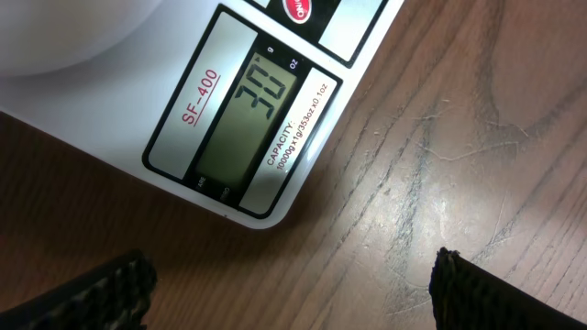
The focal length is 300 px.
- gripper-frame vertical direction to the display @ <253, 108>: up
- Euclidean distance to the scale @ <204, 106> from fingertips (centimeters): 6.9
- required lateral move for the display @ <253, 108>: left
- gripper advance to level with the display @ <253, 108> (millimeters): 47
